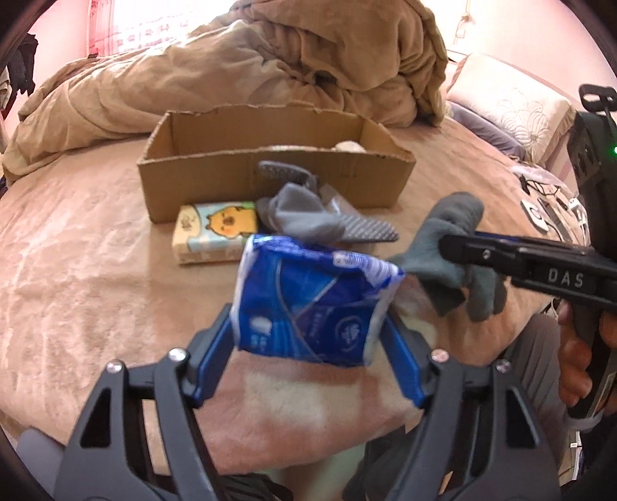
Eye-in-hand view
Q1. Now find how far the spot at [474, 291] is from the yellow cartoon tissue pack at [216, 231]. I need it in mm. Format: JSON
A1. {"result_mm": 191}

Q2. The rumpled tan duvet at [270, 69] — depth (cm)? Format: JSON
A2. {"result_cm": 32.5}

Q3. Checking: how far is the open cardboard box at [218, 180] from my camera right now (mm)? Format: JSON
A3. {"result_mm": 167}

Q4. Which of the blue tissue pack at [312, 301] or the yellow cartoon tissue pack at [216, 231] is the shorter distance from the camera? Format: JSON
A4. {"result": "blue tissue pack"}

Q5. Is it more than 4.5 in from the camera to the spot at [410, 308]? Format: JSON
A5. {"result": true}

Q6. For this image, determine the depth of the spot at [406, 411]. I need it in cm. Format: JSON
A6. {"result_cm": 13.2}

